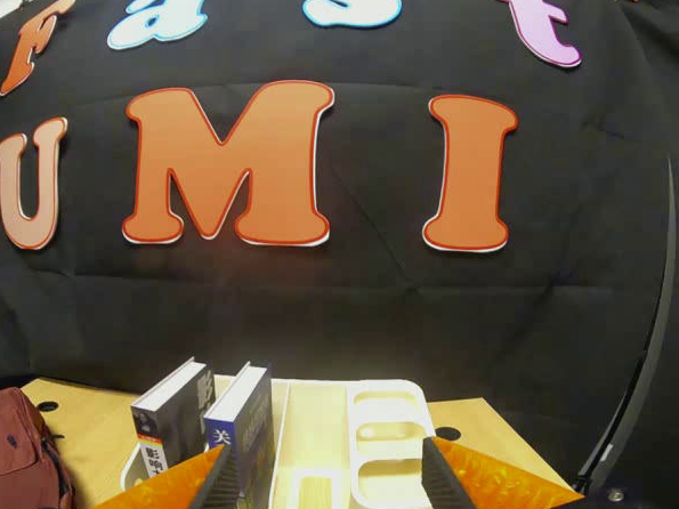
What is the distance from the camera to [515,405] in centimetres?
64.3

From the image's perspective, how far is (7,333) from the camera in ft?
1.68

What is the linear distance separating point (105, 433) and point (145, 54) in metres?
0.79

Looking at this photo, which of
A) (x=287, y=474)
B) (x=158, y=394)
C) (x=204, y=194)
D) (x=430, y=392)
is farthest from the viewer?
(x=430, y=392)

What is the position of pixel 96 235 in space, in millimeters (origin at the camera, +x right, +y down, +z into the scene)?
(-420, -48, 531)

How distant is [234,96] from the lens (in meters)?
0.50

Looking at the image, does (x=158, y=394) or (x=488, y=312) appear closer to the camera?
(x=158, y=394)

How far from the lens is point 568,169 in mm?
549

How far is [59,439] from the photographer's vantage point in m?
0.42

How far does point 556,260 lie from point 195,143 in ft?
2.13

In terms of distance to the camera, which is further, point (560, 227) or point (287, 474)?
point (560, 227)

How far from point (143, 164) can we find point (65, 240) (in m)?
0.23

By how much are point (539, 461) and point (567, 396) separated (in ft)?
0.92

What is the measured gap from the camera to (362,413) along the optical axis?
0.39m

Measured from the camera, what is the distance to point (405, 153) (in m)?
0.53

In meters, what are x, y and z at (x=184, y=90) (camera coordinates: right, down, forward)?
(-0.243, -0.309, 0.496)

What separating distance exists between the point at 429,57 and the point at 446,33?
8.1 cm

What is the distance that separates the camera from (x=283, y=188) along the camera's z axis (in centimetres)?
52.5

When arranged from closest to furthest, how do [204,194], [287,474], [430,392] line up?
[287,474], [204,194], [430,392]

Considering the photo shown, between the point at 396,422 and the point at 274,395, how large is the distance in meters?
0.17

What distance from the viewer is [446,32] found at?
0.51m

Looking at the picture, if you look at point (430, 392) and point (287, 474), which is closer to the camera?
point (287, 474)

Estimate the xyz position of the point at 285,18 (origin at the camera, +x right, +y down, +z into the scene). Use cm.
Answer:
(-8.2, -46.9, 50.0)
